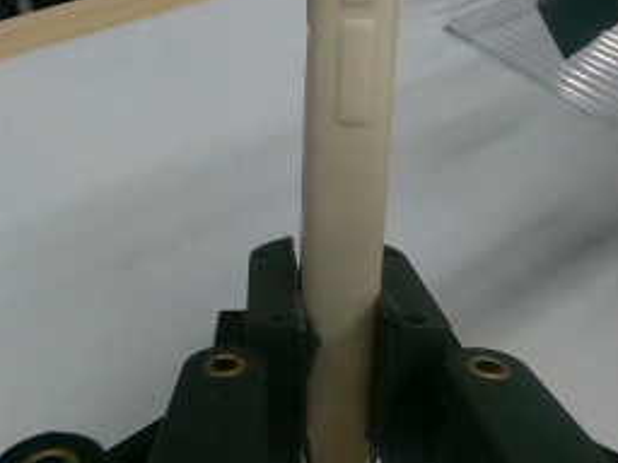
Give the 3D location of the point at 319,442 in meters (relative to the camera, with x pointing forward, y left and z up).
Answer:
(0.087, -0.002, -0.035)

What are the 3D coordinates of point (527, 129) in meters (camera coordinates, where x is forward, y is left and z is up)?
(0.298, -0.120, 0.056)

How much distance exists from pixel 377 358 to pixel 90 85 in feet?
0.919

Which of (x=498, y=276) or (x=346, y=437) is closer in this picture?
(x=346, y=437)

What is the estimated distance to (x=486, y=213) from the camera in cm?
25.2

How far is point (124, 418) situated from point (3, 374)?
0.050 metres

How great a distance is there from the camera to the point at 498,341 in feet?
0.675

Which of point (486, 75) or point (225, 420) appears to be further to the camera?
point (486, 75)

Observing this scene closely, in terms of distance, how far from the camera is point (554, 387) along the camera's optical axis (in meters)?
0.195

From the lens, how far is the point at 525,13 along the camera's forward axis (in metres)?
0.383

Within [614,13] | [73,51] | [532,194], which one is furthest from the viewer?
[73,51]

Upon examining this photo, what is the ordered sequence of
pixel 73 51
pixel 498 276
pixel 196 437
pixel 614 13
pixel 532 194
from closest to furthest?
pixel 196 437 → pixel 614 13 → pixel 498 276 → pixel 532 194 → pixel 73 51

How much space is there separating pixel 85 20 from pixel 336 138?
0.347 m

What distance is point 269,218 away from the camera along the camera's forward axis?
0.792 feet

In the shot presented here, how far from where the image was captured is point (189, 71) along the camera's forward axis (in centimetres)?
31.7

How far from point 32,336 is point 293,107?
0.181 meters

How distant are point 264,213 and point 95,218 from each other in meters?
0.078

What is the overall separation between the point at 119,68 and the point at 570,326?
0.911ft

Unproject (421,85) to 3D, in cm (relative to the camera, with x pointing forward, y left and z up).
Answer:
(32.0, -6.6, 8.7)

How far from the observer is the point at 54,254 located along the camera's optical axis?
220mm

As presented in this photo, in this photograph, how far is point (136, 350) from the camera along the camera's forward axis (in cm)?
19.2

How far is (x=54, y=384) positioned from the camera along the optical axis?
181mm

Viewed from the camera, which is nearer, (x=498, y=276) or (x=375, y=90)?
(x=375, y=90)
